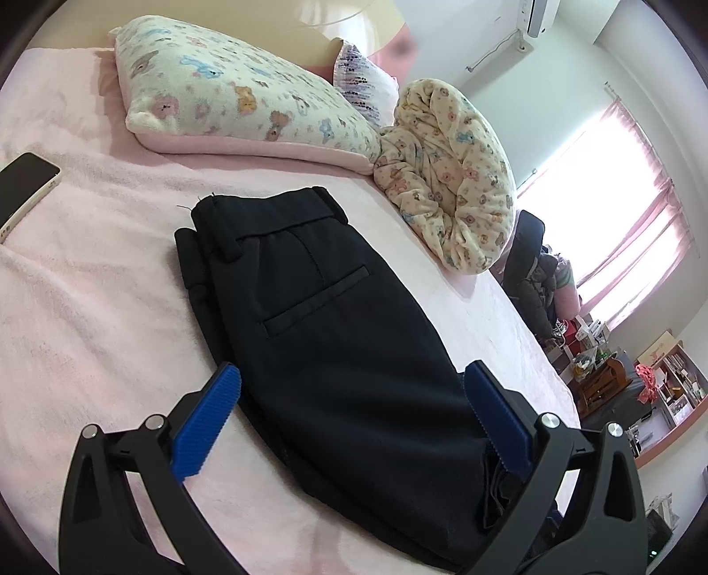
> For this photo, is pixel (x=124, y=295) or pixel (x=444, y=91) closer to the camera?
pixel (x=124, y=295)
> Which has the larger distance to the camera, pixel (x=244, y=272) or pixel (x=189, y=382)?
pixel (x=244, y=272)
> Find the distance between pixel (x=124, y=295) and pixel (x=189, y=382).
69 millimetres
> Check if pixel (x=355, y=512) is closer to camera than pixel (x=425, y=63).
yes
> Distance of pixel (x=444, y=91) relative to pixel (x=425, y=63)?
1264 millimetres
